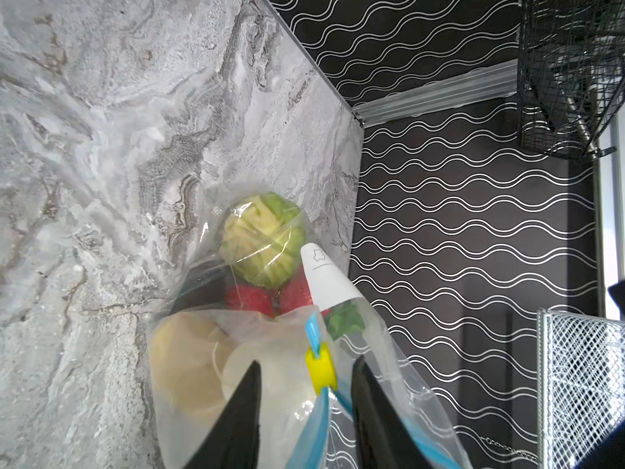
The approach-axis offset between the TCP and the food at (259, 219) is 7 in.
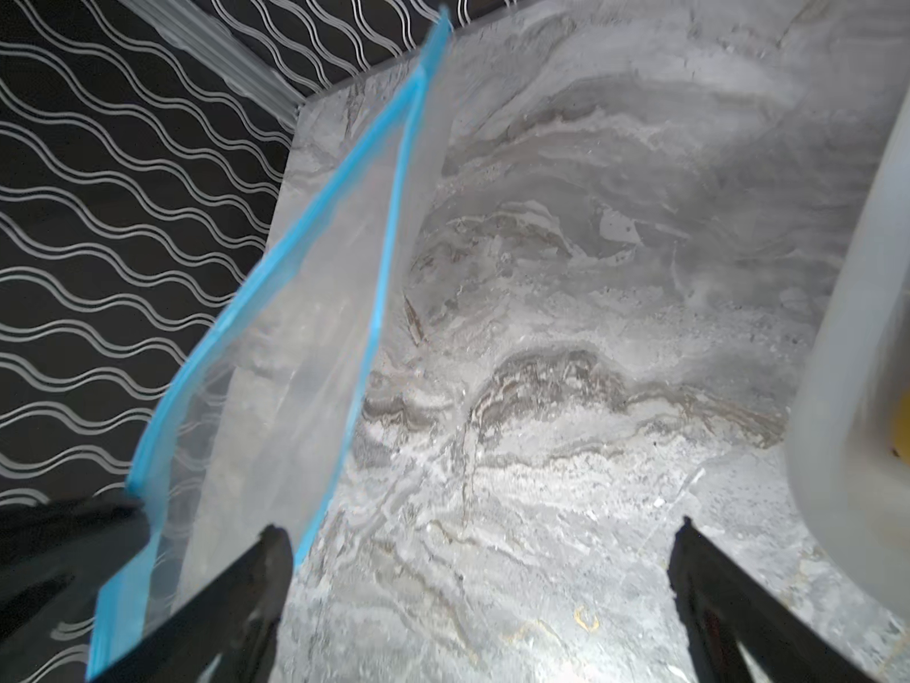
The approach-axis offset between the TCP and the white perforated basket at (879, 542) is 2 in.
